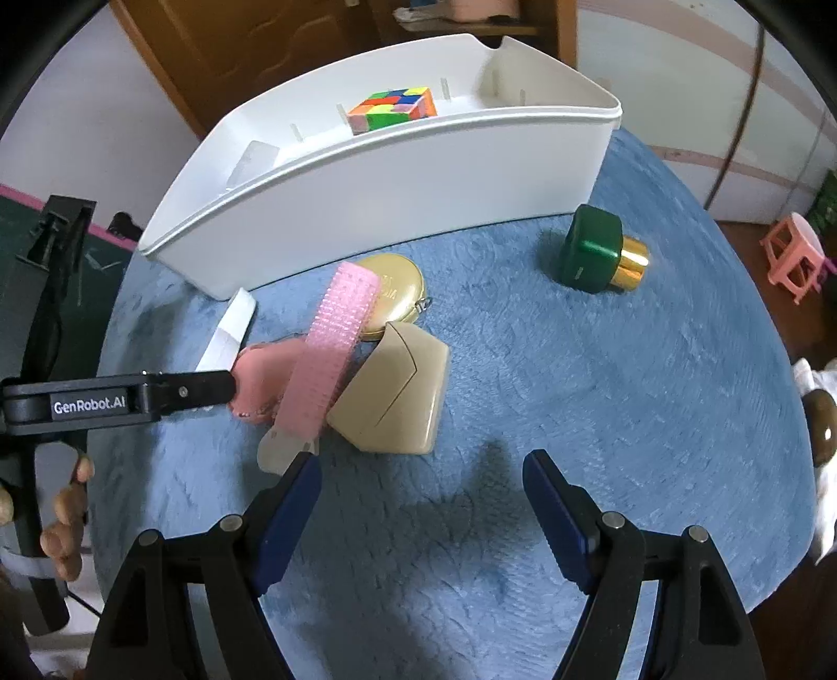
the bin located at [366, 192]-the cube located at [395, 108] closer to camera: The bin.
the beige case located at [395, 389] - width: 4 cm.
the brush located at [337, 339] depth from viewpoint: 14 cm.
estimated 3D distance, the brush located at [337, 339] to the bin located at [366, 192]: 8 cm.
